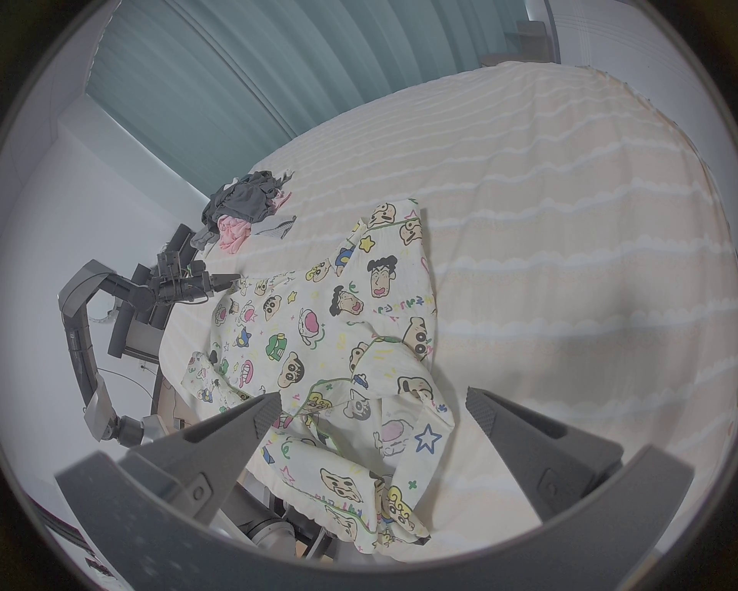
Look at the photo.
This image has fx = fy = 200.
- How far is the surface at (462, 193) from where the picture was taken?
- The surface at (462, 193) sits about 10.7 inches away.
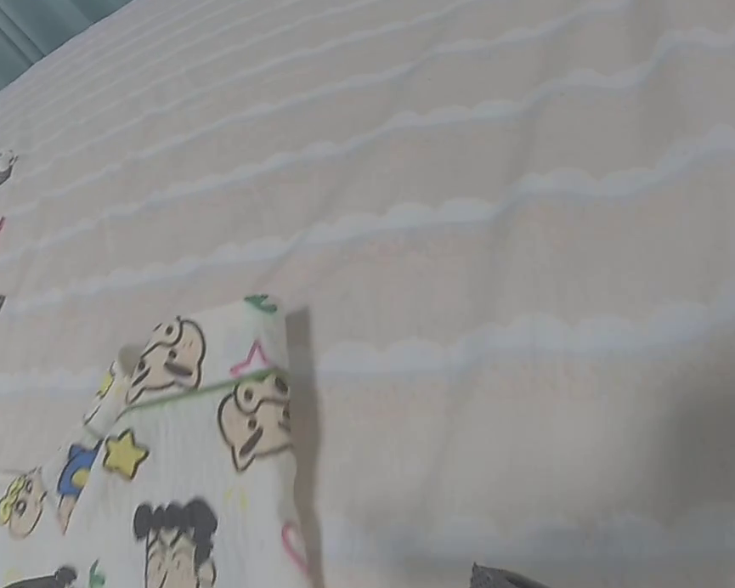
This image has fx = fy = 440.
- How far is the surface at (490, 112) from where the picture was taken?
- The surface at (490, 112) sits about 10.3 inches away.
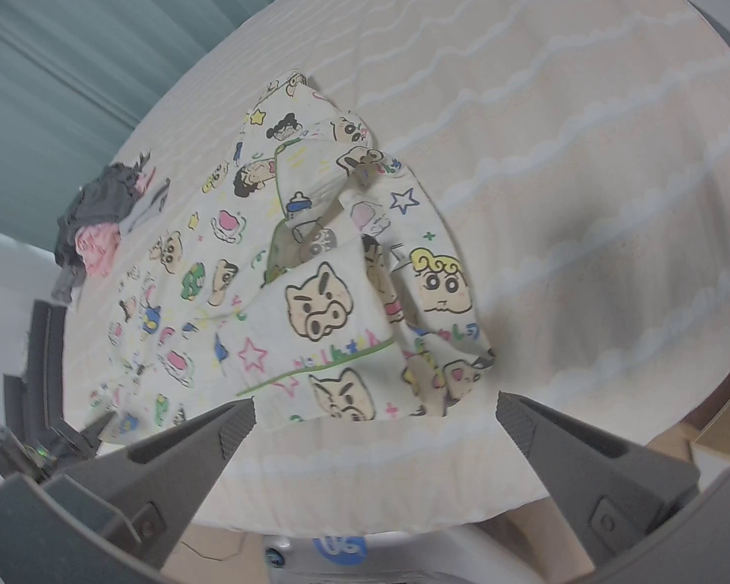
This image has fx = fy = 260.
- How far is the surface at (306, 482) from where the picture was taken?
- The surface at (306, 482) sits about 7.2 inches away.
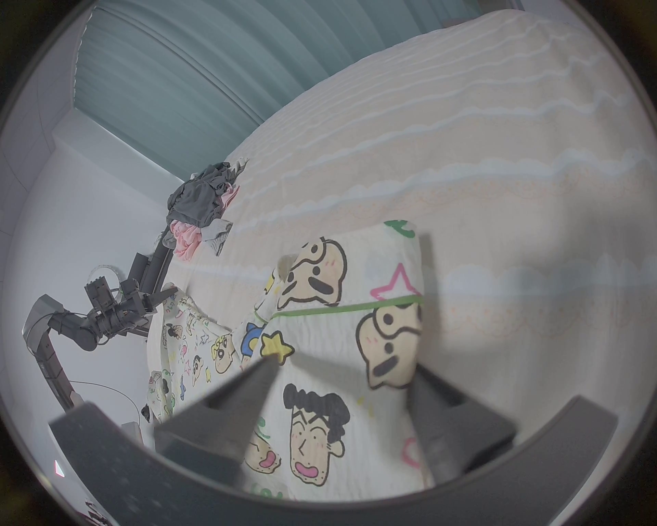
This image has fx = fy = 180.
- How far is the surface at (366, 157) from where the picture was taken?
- The surface at (366, 157) sits about 6.3 inches away.
